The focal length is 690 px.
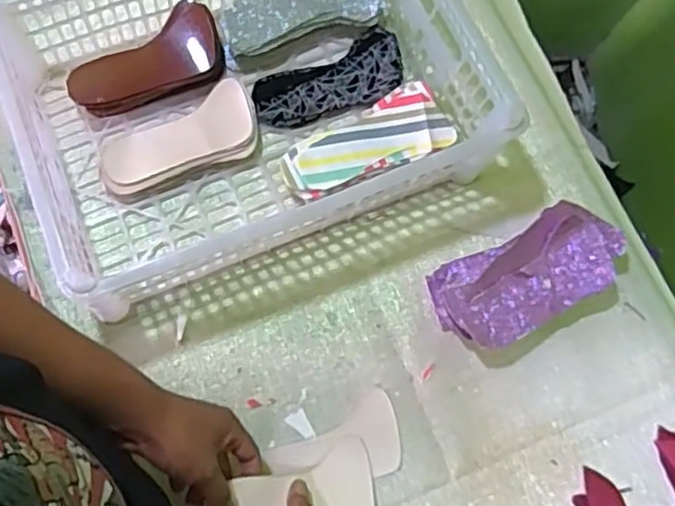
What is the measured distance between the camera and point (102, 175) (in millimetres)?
694

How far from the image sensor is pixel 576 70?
5.160 feet

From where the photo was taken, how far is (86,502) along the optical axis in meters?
0.375

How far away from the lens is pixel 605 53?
1.514 metres

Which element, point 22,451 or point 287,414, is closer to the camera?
point 22,451

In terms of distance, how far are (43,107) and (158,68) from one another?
13.7cm

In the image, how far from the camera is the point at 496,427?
71.1 cm

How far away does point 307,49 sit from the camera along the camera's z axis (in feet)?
2.547

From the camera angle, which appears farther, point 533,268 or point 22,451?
point 533,268

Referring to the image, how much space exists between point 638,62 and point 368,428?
1.083 m

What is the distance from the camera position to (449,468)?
2.292ft

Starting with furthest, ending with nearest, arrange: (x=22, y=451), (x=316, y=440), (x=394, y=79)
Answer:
(x=394, y=79) > (x=316, y=440) > (x=22, y=451)

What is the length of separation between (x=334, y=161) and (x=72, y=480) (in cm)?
43.2

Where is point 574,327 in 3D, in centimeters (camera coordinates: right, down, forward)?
(22.9, 7.0, 73.7)

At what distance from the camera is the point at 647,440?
723 millimetres

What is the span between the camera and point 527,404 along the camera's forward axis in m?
0.720

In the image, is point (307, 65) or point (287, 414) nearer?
point (287, 414)

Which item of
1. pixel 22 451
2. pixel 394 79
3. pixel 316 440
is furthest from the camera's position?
pixel 394 79

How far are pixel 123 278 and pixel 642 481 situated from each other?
1.691 ft

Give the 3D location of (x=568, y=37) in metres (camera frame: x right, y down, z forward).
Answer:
(0.471, -0.451, 1.485)

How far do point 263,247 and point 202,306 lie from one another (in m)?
0.087

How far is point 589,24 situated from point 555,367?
0.960 meters

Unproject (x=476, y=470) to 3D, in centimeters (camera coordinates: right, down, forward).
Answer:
(12.6, 20.3, 70.1)
